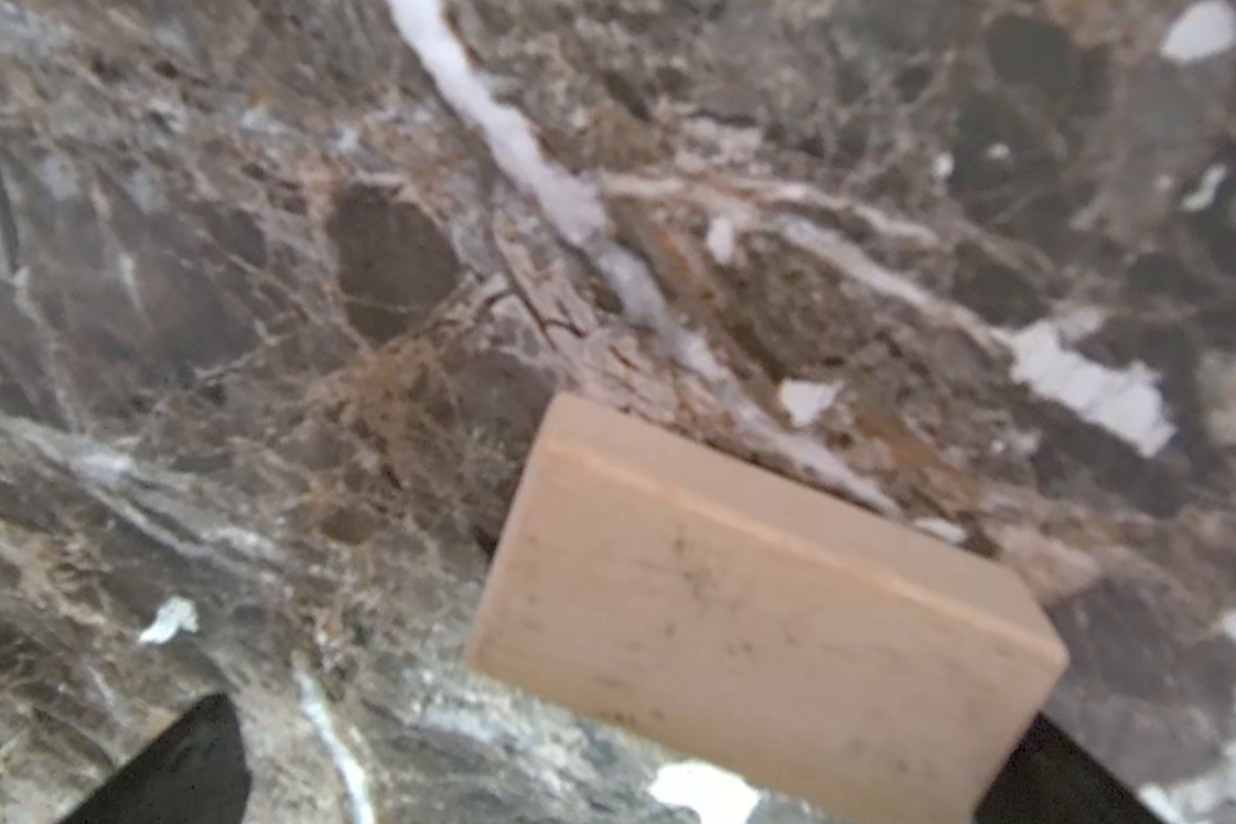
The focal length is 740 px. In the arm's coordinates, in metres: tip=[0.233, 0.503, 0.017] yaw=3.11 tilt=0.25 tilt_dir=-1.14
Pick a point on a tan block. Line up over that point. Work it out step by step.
Tan block: at (702, 601)
Going straight down, the gripper lands at: (614, 694)
Offset right in the picture ≈ 0.011 m
Offset up in the picture ≈ 0.025 m
Picture right, in the arm's axes = (cos(yaw), sin(yaw)) = (cos(3.11), sin(3.11)) = (-1.000, 0.032)
Picture up, in the arm's axes = (-sin(yaw), cos(yaw)) = (-0.032, -1.000)
Move = offset right × picture right + offset up × picture up = 0.011 × (-1.000, 0.032) + 0.025 × (-0.032, -1.000) = (-0.012, -0.025) m
Target = tip + move = (0.233, 0.503) + (-0.012, -0.025) = (0.221, 0.478) m
Distance to move = √((-0.012)² + (-0.025)²) = 0.028 m
Lined up to begin with (within 0.02 m)? 0.028 ≥ 0.02, so no
